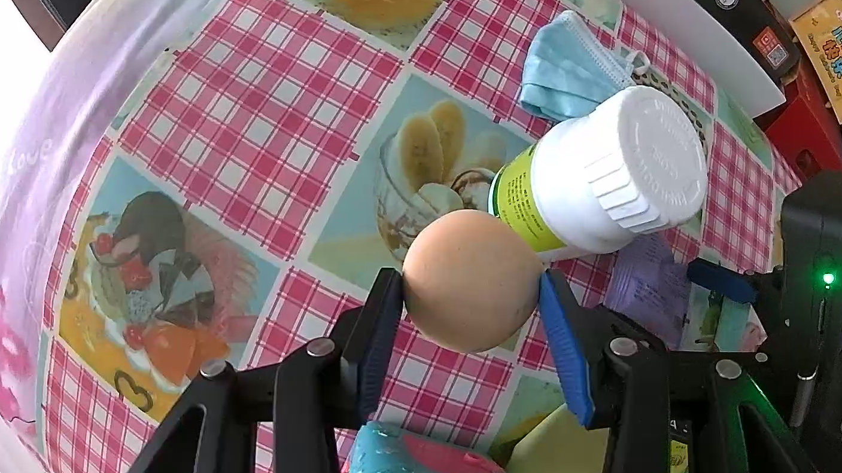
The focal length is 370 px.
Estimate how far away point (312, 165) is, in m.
0.171
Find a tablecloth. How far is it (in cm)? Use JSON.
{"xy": [254, 84], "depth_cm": 16.8}
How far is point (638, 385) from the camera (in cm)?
6.3
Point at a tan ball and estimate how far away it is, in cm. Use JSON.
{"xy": [473, 279], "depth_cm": 11.3}
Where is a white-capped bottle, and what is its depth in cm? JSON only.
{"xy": [613, 174], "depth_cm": 10.5}
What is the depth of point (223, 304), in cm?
13.8
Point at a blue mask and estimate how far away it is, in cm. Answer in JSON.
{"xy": [568, 72], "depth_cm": 21.2}
